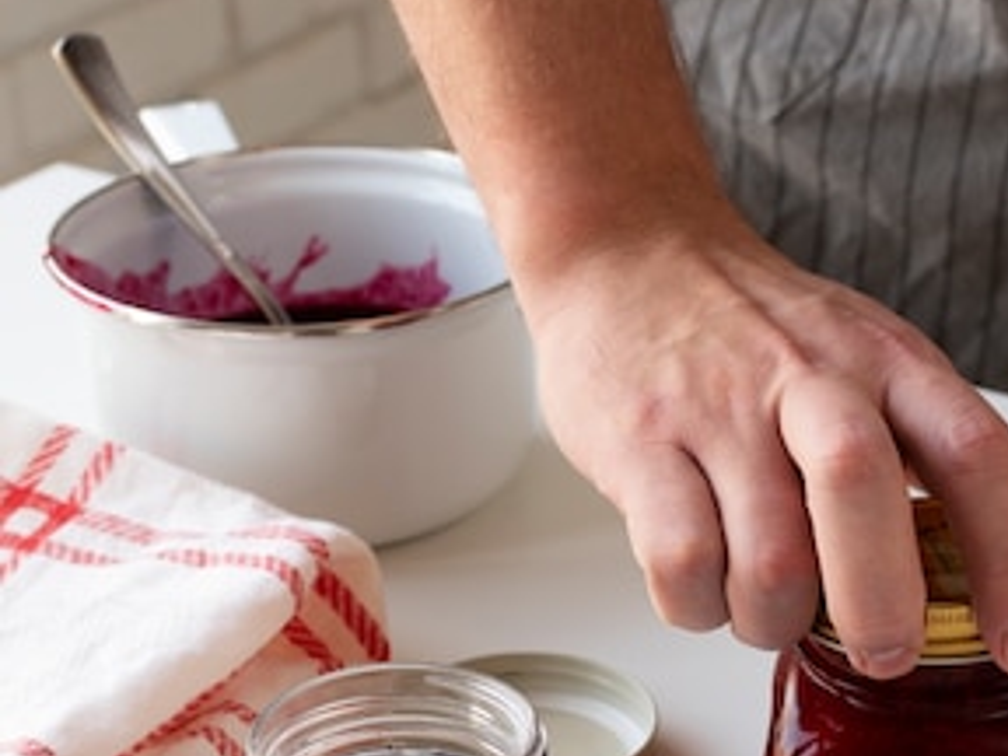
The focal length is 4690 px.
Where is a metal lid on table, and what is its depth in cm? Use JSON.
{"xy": [586, 726], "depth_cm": 124.5}
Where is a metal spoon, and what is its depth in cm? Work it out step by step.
Position in the image: (152, 159)
Edge pixels: (61, 36), (285, 327)
Span in the image = √((285 − 61)² + (327 − 36)²) = 367 px
Physical span ≈ 11.0 cm
Depth = focal length × physical span / span in the image = 4690 × 11.0 / 367 = 140.6 cm
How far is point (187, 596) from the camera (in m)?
1.228
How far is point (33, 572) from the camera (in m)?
1.259
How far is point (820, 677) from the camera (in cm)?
114.4
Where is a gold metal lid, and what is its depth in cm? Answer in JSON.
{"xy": [957, 586], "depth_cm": 114.3}
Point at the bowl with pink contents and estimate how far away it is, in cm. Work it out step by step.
Position in the image: (348, 348)
Edge pixels: (47, 243), (533, 407)
Span in the image = √((533 − 47)² + (407 − 243)²) = 513 px
Physical span ≈ 14.7 cm
Depth = focal length × physical span / span in the image = 4690 × 14.7 / 513 = 134.4 cm
